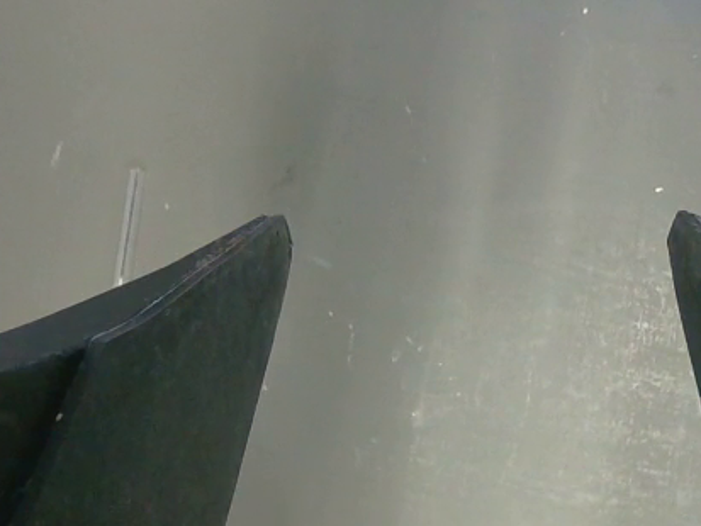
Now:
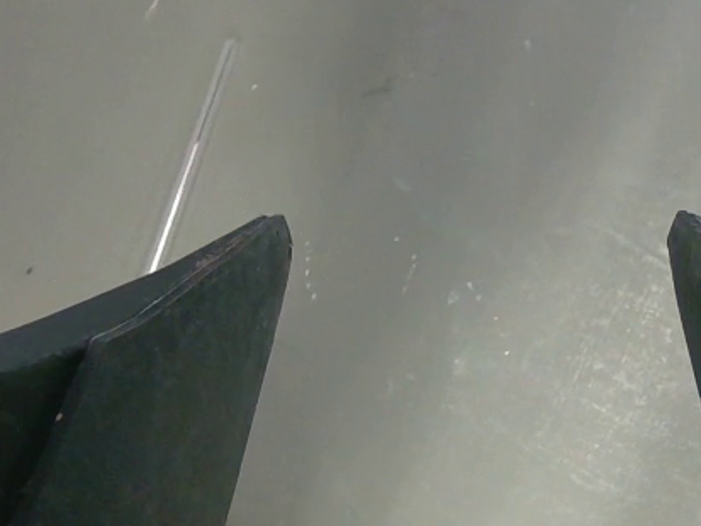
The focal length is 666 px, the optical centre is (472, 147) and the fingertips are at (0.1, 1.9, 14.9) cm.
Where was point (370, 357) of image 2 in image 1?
[332, 432]
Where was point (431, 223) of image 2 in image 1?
[360, 290]
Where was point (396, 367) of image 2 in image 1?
[359, 436]
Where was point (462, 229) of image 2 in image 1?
[390, 290]
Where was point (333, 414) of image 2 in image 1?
[309, 498]
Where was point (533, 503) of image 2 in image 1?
out of view
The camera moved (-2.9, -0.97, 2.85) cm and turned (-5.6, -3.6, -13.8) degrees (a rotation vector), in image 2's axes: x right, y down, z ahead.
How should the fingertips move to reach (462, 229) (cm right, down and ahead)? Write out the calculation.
Same point in image 1: (390, 290)
Lens distortion: small
With the camera's turn undone = (390, 290) rotated by (5.6, 3.6, 13.8) degrees = (409, 205)
Disparity in x = 409 - 462 = -53 px
Pixels from centre = 409 - 472 = -63 px
Depth = (focal length × move right - pixels from centre × move ahead) / disparity = (666 × (-2.9) - (-63) × 2.85) / (-53) = (-1931.4 - (-179.55)) / (-53) = -1751.85 / (-53) = 33.1 cm
Right of the camera = (x - centre x) × depth / focal length = (462 - 472) × 33.1 / 666 = -0.5 cm
Down from the camera = (y - centre y) × depth / focal length = (229 - 147) × 33.1 / 666 = 4.1 cm
From the fingertips = (right, down, depth) - fingertips = (-0.5, 4.1, 33.1) - (0.1, 1.9, 14.9) = (-0.6, 2.2, 18.2) cm
Between the fingers? no
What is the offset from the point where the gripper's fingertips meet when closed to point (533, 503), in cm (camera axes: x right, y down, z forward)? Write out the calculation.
Same point in image 1: out of view, so can't triangulate
Depth by eye ≈ 33.2 cm
Right of the camera ≈ 3.1 cm
Down from the camera ≈ 18.0 cm
From the fingertips = (right, down, depth) - fingertips = (3.1, 18.0, 33.2) - (0.1, 1.9, 14.9) = (3.0, 16.1, 18.3) cm
Between the fingers? no
